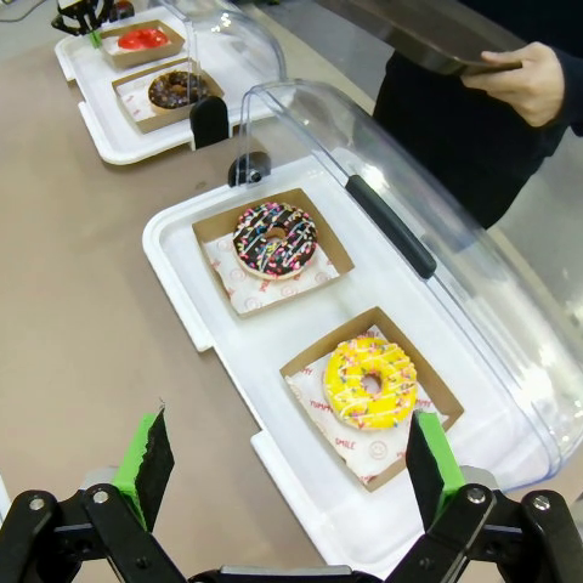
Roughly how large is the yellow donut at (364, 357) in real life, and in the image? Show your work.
True size ~ 9.0 cm
Edges: (324, 383), (415, 383)
Apparent size = 415 - 324 = 91 px
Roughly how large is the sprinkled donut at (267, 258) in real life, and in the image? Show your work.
True size ~ 9.0 cm
Edges: (233, 240), (316, 240)
Apparent size = 316 - 233 = 83 px
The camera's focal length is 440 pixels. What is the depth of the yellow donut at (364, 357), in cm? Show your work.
Depth = focal length * true size / apparent size = 440 * 9.0 / 91 = 43.5 cm
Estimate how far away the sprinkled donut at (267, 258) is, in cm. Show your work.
Depth = focal length * true size / apparent size = 440 * 9.0 / 83 = 47.7 cm
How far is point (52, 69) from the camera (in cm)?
68.7
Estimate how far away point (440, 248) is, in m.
0.298
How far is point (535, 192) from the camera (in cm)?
192.9
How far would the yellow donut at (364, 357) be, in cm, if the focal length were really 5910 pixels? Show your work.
Depth = focal length * true size / apparent size = 5910 * 9.0 / 91 = 584.5 cm
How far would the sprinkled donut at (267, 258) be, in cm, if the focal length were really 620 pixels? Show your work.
Depth = focal length * true size / apparent size = 620 * 9.0 / 83 = 67.2 cm
